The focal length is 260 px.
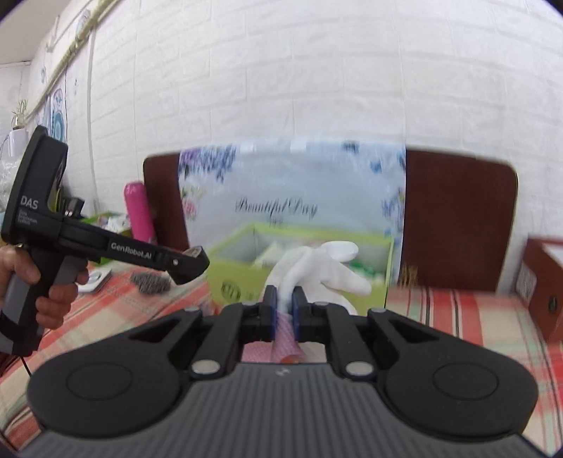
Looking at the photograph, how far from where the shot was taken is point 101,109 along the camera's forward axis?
69.5cm

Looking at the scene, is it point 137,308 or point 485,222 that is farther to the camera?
point 137,308

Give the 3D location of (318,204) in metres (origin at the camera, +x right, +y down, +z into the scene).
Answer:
(0.065, -0.043, 0.465)

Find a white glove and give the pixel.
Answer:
(318, 269)

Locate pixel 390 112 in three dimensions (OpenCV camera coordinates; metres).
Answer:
(0.184, -0.195, 0.386)

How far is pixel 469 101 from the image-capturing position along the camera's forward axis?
1.041 ft

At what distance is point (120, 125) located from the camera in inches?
26.34

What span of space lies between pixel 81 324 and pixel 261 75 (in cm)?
58.2

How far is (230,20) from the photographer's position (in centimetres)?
43.3

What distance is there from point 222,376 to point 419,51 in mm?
498

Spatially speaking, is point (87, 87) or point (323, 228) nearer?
point (323, 228)

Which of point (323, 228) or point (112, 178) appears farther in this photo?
point (112, 178)

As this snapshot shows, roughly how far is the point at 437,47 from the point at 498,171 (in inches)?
9.23

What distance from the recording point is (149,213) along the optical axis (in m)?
0.634

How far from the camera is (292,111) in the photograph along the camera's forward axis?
0.455 meters

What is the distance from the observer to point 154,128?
1.997ft

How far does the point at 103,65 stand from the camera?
2.094ft

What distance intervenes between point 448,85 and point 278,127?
32.8 cm
